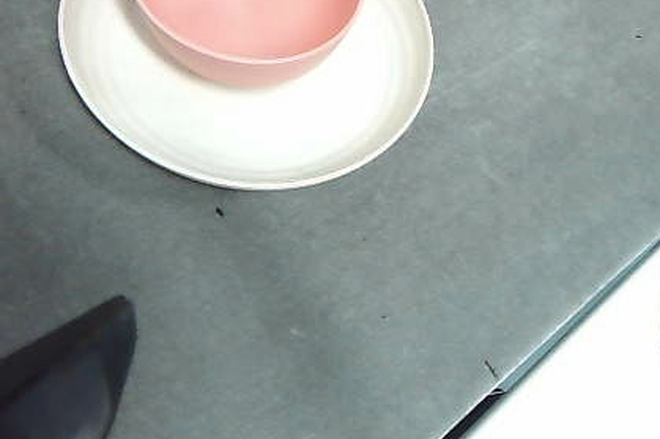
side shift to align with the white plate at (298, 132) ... left by 6 centimetres
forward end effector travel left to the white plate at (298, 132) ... 27 centimetres
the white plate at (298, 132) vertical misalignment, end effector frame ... down by 6 centimetres
